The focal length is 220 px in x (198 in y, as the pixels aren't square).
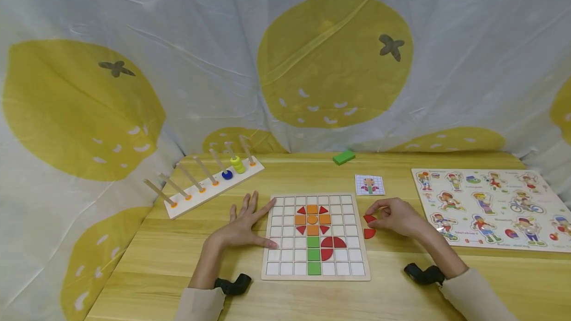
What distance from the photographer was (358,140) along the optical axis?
0.62 metres

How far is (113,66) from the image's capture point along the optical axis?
50.2 centimetres

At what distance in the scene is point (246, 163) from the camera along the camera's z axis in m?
0.67

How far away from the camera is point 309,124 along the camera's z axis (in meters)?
0.59

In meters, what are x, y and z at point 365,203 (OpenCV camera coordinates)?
(0.203, 0.123, 0.546)

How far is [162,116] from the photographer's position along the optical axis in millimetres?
641

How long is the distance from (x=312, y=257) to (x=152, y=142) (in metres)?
0.55

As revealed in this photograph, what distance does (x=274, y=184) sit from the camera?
61.9 cm

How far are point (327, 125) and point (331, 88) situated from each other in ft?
0.42

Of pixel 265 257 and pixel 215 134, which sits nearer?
pixel 265 257

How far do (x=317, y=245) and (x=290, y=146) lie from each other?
327 mm

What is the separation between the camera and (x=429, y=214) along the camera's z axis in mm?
492

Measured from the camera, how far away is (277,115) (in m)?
0.56

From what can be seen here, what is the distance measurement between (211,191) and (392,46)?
0.58m

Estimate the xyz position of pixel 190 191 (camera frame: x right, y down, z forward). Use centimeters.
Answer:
(-26.6, 9.7, 62.2)

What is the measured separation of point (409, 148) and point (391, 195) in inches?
6.57

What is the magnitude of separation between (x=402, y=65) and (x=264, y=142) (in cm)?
41.4

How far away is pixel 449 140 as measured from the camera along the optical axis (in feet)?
1.79

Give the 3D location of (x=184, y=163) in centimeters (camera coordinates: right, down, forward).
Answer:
(-31.3, 1.0, 69.0)

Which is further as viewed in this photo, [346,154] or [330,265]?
[346,154]
